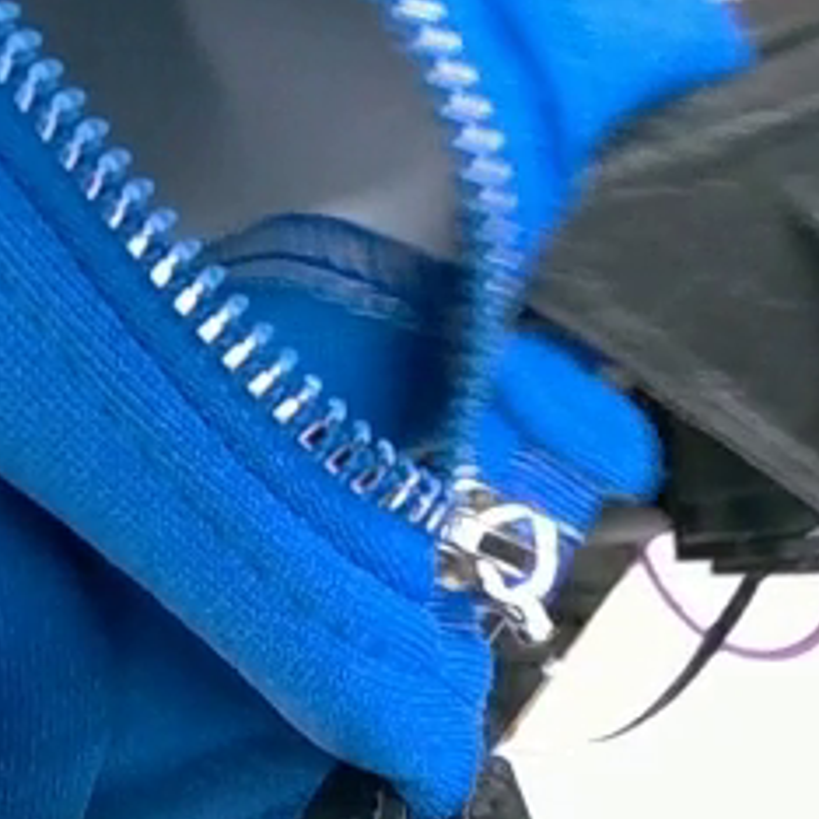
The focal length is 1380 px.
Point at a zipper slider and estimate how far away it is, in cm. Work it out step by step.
Pixel: (502, 544)
Endpoints: (490, 622), (506, 501)
Apparent span = sqrt((506 - 490)**2 + (622 - 501)**2) = 122 px
True span ~ 1.1 cm
Depth = focal length * true span / apparent span = 1380 * 1.1 / 122 = 12.4 cm
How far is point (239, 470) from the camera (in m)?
0.104
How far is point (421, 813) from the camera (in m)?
0.117
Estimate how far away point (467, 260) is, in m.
0.118
